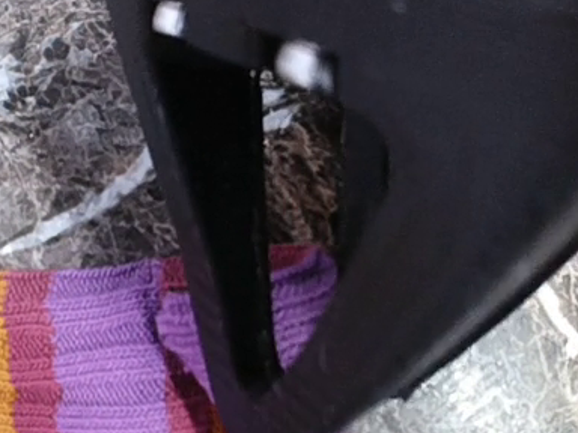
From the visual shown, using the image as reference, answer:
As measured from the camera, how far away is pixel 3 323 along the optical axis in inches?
3.51

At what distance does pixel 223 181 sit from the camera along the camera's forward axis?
2.69 inches

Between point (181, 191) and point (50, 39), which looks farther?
point (50, 39)

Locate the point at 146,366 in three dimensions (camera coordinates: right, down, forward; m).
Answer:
(-0.026, 0.027, 0.090)

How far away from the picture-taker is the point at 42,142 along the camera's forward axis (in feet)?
0.33

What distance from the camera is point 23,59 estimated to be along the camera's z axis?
0.10m

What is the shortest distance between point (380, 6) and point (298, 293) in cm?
6.2

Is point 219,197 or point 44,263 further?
point 44,263

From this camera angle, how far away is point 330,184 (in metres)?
0.11

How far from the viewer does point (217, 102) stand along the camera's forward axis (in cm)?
6.5

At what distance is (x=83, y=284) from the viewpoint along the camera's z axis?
9.4 cm

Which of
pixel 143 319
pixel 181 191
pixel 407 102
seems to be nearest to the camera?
pixel 407 102

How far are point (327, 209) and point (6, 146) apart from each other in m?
0.07

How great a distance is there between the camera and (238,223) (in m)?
0.07

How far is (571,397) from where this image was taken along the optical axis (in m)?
0.11

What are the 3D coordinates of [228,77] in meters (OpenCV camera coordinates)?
(-0.008, -0.018, 0.065)

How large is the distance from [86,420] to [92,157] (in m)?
0.05

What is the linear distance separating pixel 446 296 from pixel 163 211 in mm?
75

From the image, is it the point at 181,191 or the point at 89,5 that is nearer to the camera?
the point at 181,191

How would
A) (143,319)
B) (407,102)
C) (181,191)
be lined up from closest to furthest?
(407,102) < (181,191) < (143,319)

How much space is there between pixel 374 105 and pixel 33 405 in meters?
0.09

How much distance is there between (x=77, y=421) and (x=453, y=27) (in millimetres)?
91

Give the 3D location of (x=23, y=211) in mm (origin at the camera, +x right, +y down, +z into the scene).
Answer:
(-56, -1, 99)
